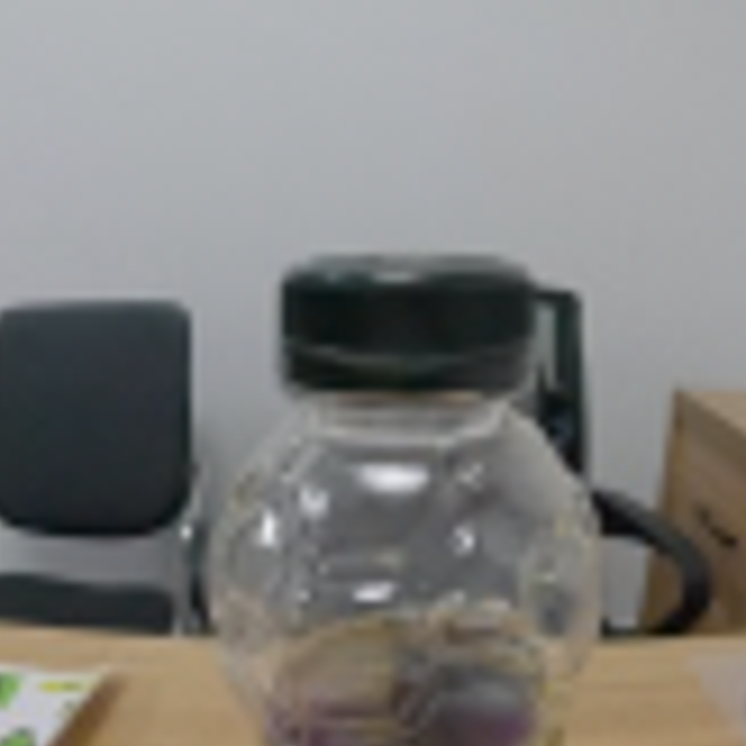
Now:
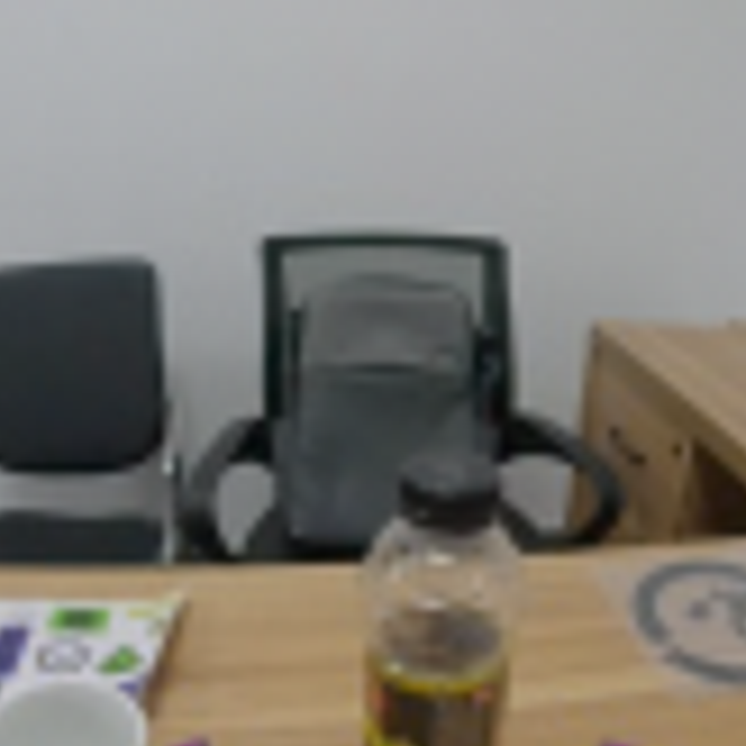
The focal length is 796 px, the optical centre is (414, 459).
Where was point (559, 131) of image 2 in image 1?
[636, 181]
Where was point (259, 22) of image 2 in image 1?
[311, 53]
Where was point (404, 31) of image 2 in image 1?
[468, 67]
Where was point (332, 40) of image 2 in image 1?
[389, 75]
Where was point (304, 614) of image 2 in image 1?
hidden
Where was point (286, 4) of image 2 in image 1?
[340, 34]
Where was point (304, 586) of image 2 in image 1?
hidden
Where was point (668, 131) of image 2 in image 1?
out of view
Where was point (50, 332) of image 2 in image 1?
[67, 375]
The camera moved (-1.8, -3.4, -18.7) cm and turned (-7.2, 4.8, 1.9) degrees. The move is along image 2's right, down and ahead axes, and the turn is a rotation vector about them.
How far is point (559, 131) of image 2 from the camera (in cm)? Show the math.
In image 1: (636, 181)
Lens distortion: too large to triangulate
Depth by eye: about 159.9 cm
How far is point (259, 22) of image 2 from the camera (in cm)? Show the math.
In image 1: (311, 53)
Lens distortion: too large to triangulate
Depth by eye: about 139.9 cm
